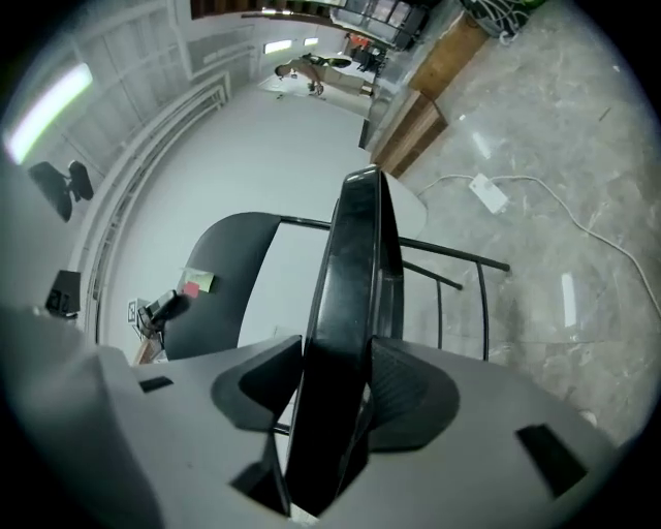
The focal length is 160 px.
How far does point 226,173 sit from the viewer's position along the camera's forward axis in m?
1.31

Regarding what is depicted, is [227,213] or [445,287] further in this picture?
[227,213]

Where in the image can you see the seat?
(355,278)

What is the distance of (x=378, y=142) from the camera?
1.61m

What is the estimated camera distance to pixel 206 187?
1.23 meters

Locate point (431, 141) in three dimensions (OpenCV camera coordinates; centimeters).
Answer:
(78.4, -93.5, 92.0)

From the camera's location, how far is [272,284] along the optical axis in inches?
47.50

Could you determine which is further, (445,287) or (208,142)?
(208,142)

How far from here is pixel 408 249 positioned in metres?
1.02

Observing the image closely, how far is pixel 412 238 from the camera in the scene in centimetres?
94.7

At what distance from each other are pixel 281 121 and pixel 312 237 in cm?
176.9

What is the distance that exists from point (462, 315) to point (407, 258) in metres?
0.54

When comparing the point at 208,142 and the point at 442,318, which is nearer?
the point at 442,318

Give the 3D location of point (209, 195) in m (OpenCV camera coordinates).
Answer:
(-1.179, -0.624, 1.220)

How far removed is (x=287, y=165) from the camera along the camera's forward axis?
4.905ft

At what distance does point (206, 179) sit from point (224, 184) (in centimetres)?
24.6

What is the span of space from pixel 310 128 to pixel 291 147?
0.50 metres

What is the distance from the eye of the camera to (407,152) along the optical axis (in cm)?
110.7
